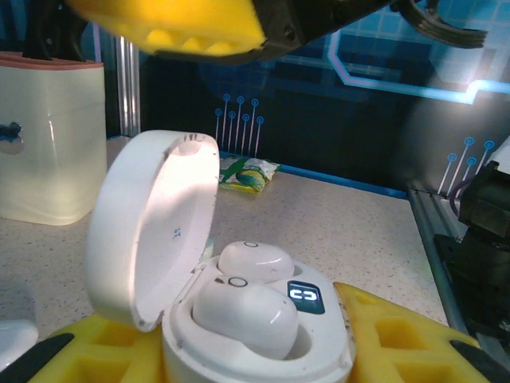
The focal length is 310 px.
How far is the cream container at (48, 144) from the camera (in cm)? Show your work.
True span ≈ 11.3 cm
Opposite edges: (16, 138), (105, 138)
Apparent span = 105 − 16 = 89 px
Depth = focal length × true span / apparent span = 310 × 11.3 / 89 = 39.4 cm
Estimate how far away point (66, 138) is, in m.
0.374
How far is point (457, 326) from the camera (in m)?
0.327
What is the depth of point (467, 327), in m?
0.329
